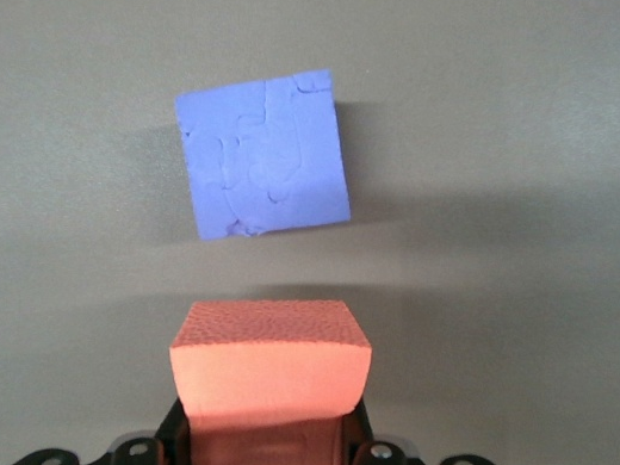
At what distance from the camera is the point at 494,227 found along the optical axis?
243 millimetres

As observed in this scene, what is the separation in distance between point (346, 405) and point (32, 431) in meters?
0.22

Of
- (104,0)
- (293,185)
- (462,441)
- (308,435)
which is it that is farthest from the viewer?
(462,441)

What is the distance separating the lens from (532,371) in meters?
0.25

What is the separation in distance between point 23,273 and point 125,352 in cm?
7.0

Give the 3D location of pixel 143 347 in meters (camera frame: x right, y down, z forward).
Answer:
(-0.092, 0.064, 0.250)

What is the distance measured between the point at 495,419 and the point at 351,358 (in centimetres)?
16.9

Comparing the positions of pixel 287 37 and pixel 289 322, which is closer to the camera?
pixel 289 322

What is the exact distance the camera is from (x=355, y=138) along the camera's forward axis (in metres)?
0.24

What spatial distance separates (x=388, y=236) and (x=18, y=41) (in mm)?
214

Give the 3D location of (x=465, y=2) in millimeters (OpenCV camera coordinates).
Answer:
(76, -113, 232)

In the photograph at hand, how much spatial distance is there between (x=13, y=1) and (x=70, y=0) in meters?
0.03

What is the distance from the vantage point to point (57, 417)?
0.835 feet

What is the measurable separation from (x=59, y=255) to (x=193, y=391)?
161mm

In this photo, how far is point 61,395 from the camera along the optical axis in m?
0.25

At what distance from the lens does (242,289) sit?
0.25 metres

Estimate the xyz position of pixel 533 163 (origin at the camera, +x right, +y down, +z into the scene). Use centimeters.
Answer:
(11.4, -3.5, 24.0)

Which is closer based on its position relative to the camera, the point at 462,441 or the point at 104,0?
the point at 104,0

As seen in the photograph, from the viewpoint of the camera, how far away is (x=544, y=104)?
0.777 ft

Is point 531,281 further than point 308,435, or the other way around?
point 531,281

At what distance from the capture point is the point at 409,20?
0.766ft

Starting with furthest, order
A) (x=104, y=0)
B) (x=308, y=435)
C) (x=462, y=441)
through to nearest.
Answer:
(x=462, y=441), (x=104, y=0), (x=308, y=435)

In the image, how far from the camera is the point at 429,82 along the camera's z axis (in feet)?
0.78
